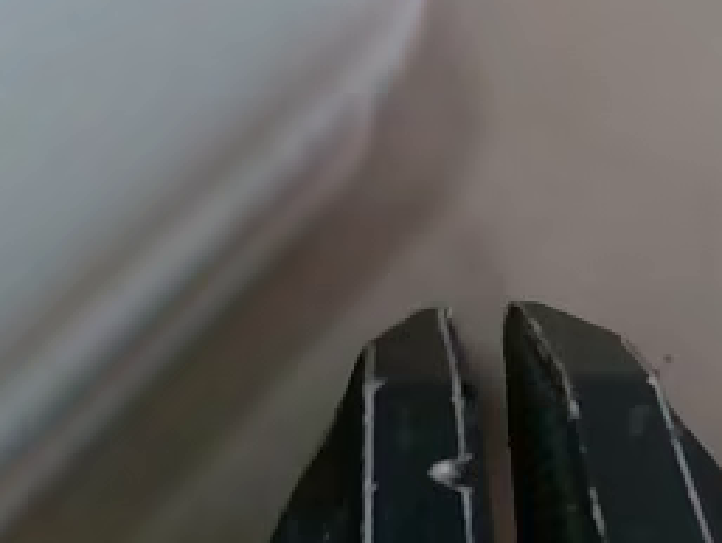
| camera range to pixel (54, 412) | 8.3 centimeters |
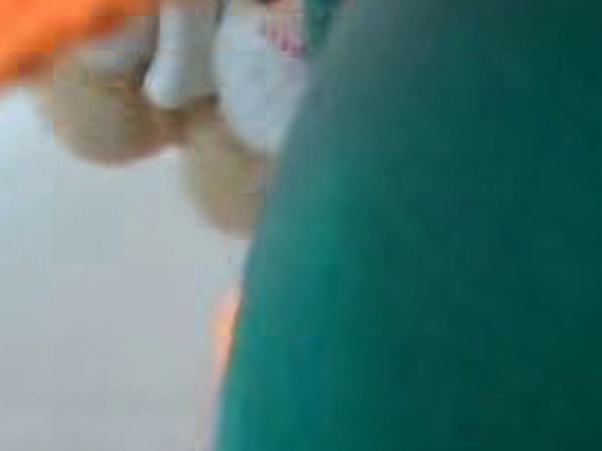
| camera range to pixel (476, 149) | 6.1 centimeters |
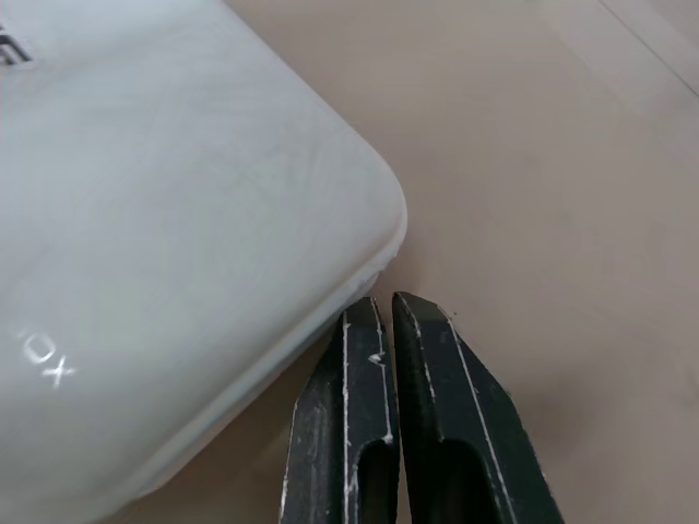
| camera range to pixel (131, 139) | 8.2 centimeters |
